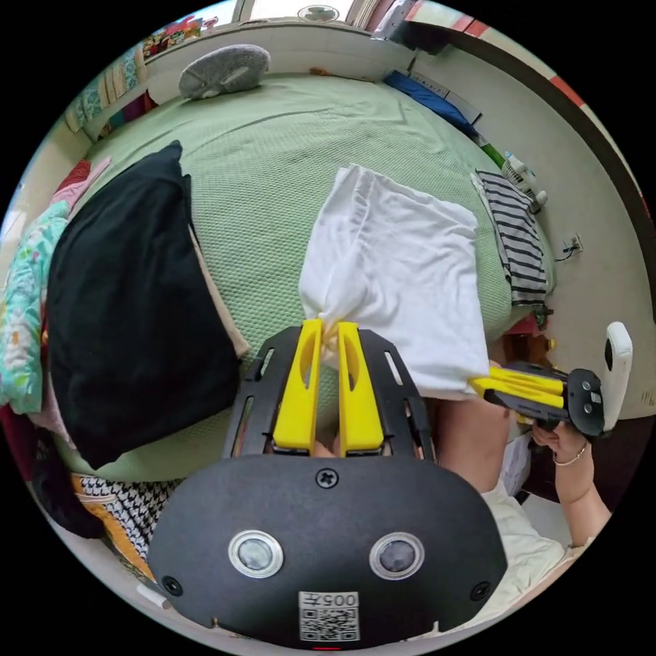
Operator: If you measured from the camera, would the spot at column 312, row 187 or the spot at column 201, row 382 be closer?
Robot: the spot at column 201, row 382
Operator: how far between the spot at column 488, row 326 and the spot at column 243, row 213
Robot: approximately 64.0 cm
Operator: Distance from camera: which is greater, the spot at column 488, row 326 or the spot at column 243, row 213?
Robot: the spot at column 488, row 326
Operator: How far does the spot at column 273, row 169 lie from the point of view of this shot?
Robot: approximately 34.3 cm
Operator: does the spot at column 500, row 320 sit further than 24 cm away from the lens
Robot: yes
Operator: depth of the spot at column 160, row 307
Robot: approximately 19.0 cm
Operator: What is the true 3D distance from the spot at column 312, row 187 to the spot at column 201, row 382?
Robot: approximately 44.1 cm
